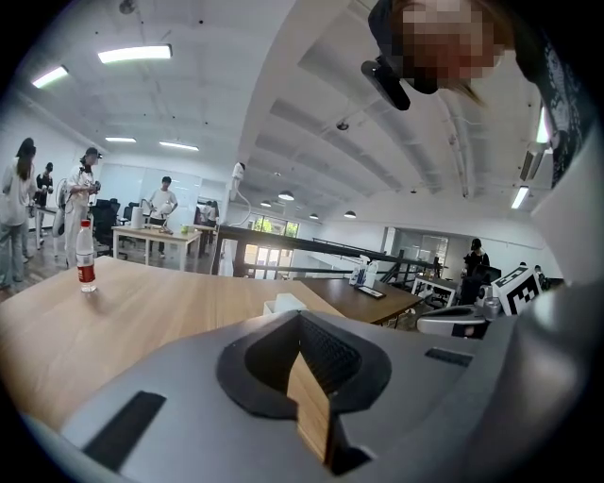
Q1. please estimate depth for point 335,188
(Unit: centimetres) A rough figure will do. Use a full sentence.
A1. From the viewpoint of this photo, point 335,188 is 563 centimetres away.

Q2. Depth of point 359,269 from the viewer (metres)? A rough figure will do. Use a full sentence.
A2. The depth of point 359,269 is 1.06 metres.

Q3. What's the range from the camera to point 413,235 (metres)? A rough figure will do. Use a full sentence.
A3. Looking through the camera, point 413,235 is about 4.87 metres away.

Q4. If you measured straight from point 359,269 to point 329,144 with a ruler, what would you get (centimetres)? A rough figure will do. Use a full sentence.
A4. The Euclidean distance from point 359,269 to point 329,144 measures 366 centimetres.

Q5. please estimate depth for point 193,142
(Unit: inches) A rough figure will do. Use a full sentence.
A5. In camera coordinates, point 193,142 has a depth of 134 inches.

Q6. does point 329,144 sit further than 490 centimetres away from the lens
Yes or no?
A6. No

